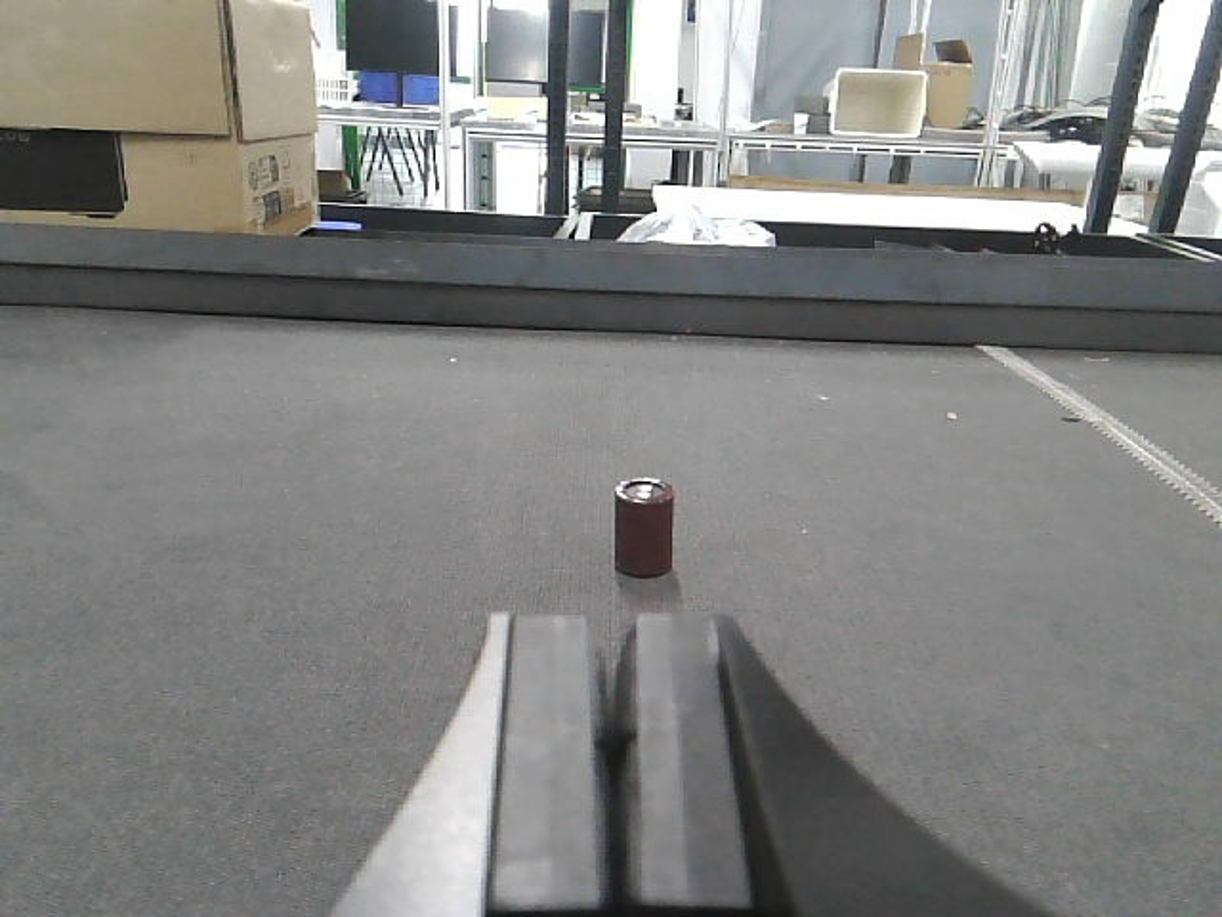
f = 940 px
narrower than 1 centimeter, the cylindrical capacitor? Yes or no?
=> No.
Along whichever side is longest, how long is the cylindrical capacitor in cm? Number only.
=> 5.0
